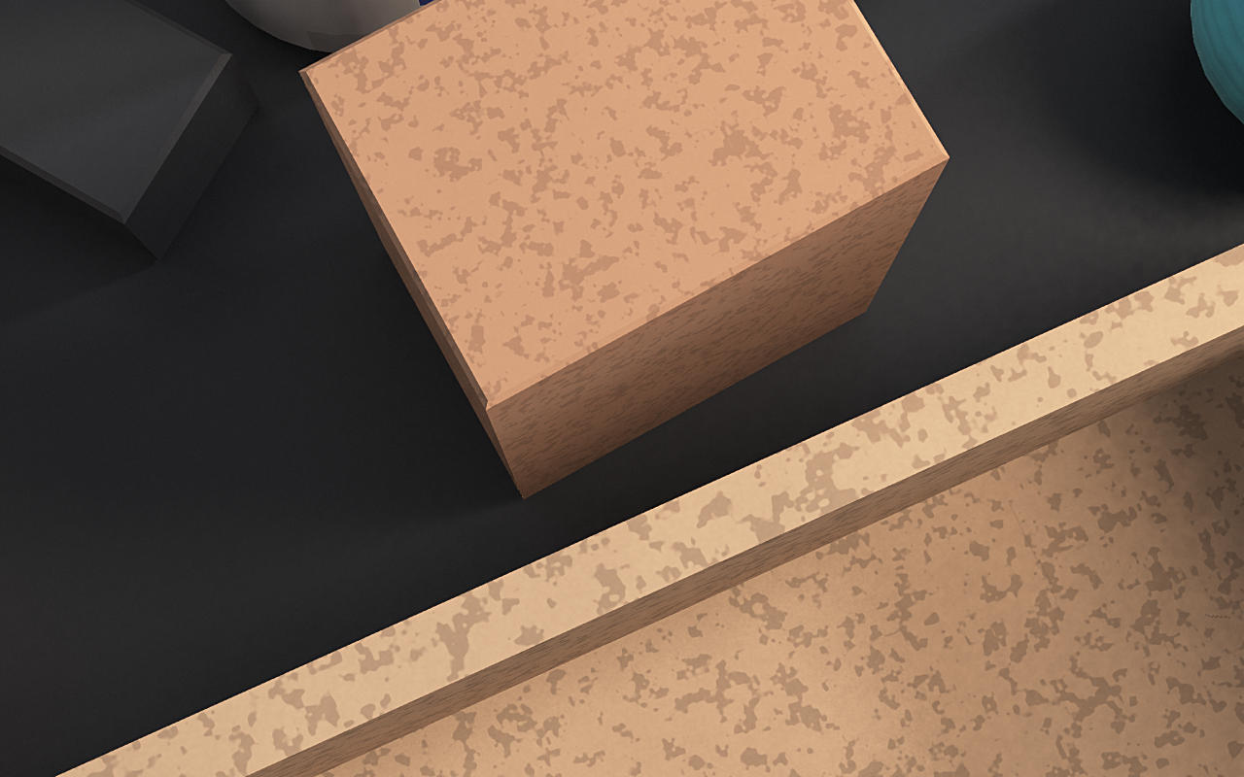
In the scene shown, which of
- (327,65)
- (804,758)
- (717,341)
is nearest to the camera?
(327,65)

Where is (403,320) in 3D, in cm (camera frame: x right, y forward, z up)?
(-3.8, 34.0, 1.2)

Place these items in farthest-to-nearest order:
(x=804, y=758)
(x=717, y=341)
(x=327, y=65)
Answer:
(x=804, y=758) → (x=717, y=341) → (x=327, y=65)

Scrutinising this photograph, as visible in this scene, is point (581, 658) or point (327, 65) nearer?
point (327, 65)

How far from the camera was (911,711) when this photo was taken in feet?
1.063

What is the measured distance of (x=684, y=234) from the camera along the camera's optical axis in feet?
0.813

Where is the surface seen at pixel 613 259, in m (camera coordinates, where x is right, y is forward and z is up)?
(-0.001, 0.247, 0.016)

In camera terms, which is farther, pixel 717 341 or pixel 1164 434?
pixel 1164 434

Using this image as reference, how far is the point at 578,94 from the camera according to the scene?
0.251 meters

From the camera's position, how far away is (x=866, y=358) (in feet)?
1.109

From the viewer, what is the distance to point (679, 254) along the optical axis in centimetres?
24.7

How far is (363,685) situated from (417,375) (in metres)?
0.094

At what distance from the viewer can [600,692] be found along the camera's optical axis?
0.325m

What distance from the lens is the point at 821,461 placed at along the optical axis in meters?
0.259

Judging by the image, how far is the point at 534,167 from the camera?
24.9 cm

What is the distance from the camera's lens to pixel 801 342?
33.3 centimetres

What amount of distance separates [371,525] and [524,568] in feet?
0.269

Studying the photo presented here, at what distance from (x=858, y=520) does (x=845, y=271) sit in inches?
1.59

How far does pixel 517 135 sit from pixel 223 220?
0.109 m

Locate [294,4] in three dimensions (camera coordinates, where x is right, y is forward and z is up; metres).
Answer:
(-0.054, 0.321, 0.064)

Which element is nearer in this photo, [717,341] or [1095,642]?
[717,341]

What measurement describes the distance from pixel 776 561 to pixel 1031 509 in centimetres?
4.9

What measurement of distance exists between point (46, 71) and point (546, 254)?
11.8 centimetres
